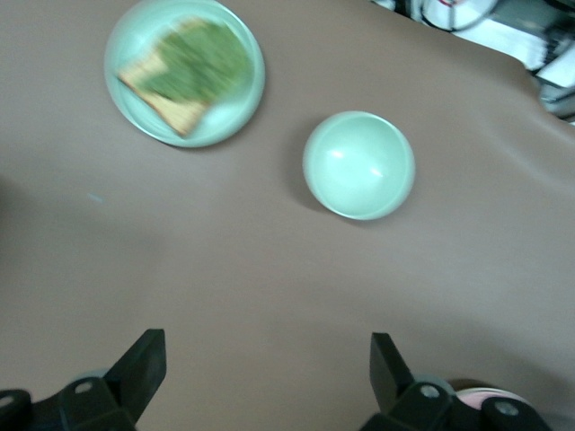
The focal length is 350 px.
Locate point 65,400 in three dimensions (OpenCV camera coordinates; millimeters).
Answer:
(-66, 53, 100)

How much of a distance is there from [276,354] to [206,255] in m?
0.169

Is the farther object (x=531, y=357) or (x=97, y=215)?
(x=531, y=357)

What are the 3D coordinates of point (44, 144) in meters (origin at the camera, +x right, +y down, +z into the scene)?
(-0.335, -0.103, 0.470)

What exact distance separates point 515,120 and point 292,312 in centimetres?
42.8

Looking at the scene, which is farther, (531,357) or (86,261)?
(531,357)

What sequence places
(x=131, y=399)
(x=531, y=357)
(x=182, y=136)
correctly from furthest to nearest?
(x=531, y=357), (x=182, y=136), (x=131, y=399)

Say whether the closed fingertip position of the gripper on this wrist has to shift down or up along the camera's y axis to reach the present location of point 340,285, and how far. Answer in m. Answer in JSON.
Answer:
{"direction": "down", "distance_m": 0.030}

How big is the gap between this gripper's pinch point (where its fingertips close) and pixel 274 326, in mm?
334

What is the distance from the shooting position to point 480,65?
503 millimetres

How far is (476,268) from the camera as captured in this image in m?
0.502

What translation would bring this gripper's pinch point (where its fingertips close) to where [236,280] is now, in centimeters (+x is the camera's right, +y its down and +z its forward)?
(-6.4, 2.3, 31.9)

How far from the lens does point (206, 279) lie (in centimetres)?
48.1

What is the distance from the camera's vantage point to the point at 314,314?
1.606 ft

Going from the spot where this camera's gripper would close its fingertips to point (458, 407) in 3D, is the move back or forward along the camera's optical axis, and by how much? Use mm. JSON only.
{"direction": "back", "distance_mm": 62}

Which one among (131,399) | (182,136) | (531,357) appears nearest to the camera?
(131,399)

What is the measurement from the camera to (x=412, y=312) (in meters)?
0.497

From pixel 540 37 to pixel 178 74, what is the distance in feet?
1.601

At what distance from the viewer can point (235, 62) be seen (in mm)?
462

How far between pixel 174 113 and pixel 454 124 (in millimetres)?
392

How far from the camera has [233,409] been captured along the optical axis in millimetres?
483

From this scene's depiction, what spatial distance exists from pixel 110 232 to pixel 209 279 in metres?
0.151

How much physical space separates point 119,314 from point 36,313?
0.362 ft

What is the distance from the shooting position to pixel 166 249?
478 mm

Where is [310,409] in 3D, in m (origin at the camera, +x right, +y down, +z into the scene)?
(0.028, 0.269, 0.489)

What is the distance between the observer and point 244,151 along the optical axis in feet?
1.591

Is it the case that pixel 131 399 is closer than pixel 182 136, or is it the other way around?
pixel 131 399
